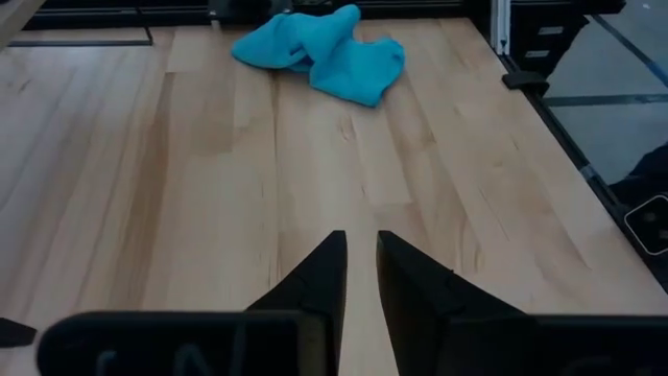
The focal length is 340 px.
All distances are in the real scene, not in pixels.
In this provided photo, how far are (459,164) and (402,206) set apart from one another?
9.1 cm

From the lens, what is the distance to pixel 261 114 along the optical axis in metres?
0.404

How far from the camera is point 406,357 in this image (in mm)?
77

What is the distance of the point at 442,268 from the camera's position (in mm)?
77

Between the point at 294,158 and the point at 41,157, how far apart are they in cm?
26.6

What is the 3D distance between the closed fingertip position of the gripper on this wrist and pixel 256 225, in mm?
224

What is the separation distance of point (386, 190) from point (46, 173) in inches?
13.62

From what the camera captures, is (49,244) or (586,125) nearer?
(49,244)

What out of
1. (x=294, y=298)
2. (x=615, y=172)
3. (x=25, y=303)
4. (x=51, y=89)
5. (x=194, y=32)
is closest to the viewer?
(x=294, y=298)

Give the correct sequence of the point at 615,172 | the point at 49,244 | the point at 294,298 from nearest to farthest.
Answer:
1. the point at 294,298
2. the point at 49,244
3. the point at 615,172

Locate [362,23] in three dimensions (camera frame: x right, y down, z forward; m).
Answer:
(0.042, -0.268, 0.537)

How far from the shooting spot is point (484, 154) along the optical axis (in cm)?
38.3

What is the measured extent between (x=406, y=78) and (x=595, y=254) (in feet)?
0.971

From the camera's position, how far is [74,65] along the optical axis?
1.459 ft

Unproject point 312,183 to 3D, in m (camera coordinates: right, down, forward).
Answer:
(-0.024, -0.009, 0.347)

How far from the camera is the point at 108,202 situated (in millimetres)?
323

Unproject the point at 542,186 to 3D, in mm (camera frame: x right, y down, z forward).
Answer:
(221, -6, 360)

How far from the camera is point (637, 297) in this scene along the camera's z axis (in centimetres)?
29.2

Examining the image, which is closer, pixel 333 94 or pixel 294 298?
pixel 294 298

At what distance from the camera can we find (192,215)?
1.047 feet

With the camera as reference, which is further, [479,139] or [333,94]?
[333,94]

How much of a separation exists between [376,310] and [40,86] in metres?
0.483

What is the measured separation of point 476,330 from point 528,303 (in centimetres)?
28.6

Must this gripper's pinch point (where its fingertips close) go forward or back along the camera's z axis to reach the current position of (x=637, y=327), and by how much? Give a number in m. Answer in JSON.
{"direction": "back", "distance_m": 0.074}

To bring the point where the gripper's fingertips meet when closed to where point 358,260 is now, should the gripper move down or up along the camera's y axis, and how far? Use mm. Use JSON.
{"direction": "down", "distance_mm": 42}

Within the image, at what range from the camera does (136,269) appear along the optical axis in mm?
285

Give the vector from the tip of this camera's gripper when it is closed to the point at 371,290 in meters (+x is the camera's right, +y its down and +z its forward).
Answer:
(0.019, 0.064, 0.175)
